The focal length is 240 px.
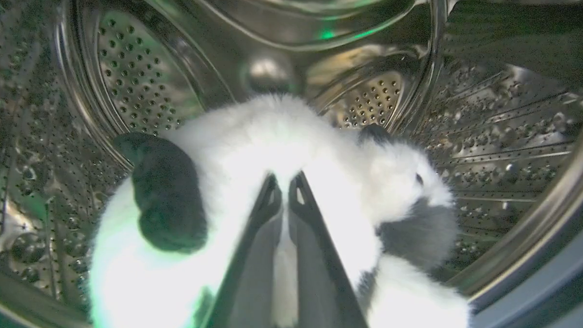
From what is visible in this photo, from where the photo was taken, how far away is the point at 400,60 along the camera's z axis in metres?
0.37

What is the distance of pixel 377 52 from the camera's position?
0.37 m

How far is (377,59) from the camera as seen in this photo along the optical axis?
37.6 cm

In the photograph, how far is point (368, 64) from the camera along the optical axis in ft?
1.25

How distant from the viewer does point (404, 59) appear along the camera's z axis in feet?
1.20

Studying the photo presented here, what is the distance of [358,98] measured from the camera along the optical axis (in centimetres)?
41.2

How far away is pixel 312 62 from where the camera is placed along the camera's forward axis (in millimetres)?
369
